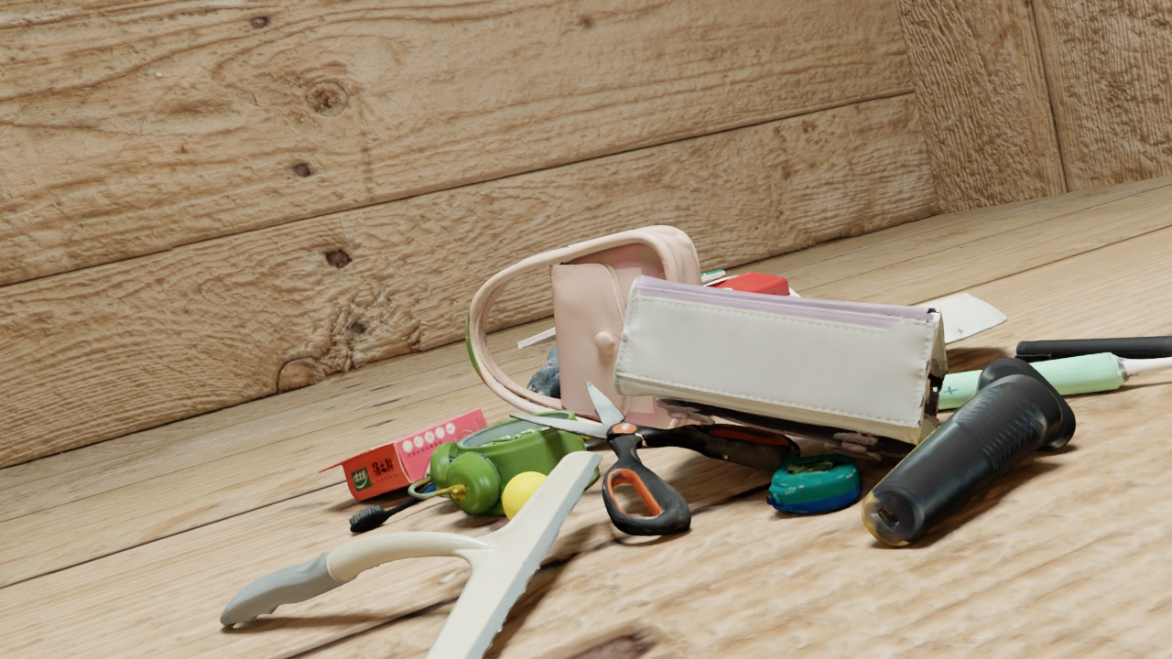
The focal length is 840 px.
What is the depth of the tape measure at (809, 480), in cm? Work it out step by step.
Opposite edges: (767, 490), (861, 483)
Actual size parallel to the image plane ≈ 5.8 cm
Apparent size = √((861 - 767)² + (490 - 483)²) = 94 px
Distance = focal length · actual size / apparent size = 840 · 5.8 / 94 = 51.8 cm
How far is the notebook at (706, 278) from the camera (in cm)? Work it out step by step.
Opposite edges: (517, 343), (726, 273)
Actual size parallel to the image plane ≈ 25.5 cm
Apparent size = √((726 - 517)² + (343 - 273)²) = 220 px
Distance = focal length · actual size / apparent size = 840 · 25.5 / 220 = 97.4 cm
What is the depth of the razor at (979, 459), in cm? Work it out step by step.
Opposite edges: (864, 524), (1062, 395)
Actual size parallel to the image plane ≈ 13.1 cm
Apparent size = √((1062 - 864)² + (524 - 395)²) = 236 px
Distance = focal length · actual size / apparent size = 840 · 13.1 / 236 = 46.6 cm
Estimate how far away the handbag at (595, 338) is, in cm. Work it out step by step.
Opposite edges: (482, 284), (700, 284)
Actual size parallel to the image plane ≈ 20.5 cm
Apparent size = 700 - 482 = 218 px
Distance = focal length · actual size / apparent size = 840 · 20.5 / 218 = 79.0 cm
